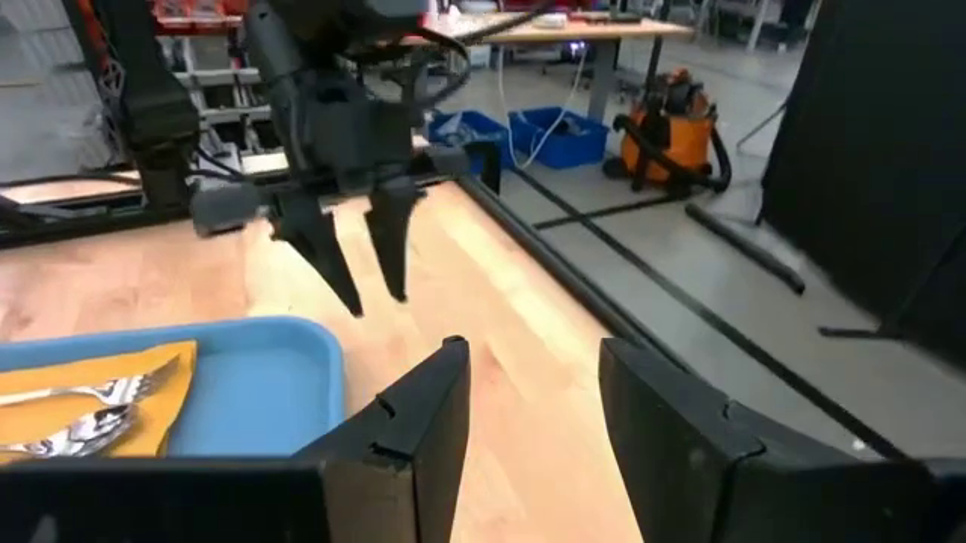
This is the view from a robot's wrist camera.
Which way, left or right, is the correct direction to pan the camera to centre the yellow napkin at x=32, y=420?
Left.
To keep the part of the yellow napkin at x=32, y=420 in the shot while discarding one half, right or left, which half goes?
Right.
